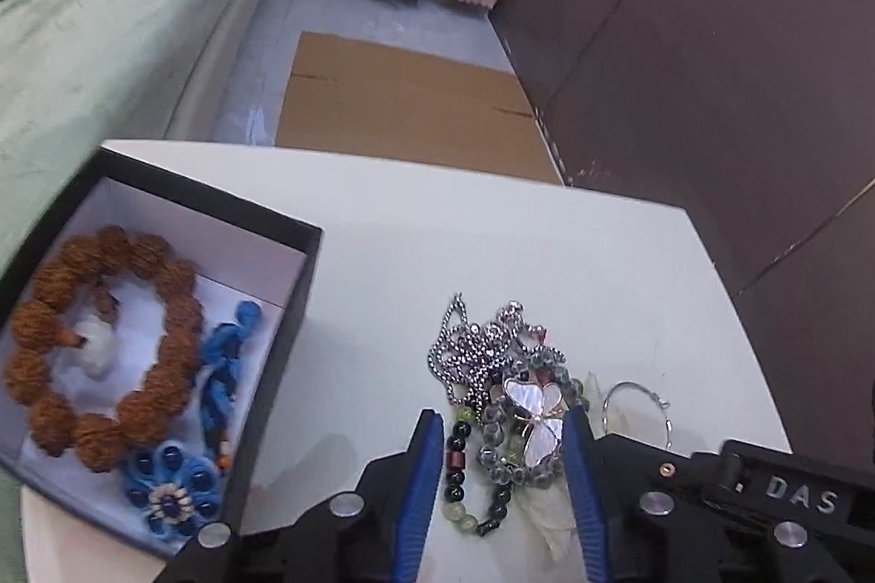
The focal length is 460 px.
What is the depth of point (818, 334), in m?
0.56
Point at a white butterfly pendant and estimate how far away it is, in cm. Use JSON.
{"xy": [540, 404], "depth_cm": 20.7}
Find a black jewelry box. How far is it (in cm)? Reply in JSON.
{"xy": [247, 251], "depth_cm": 15.3}
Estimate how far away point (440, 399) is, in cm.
20.1
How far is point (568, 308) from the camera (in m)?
0.27
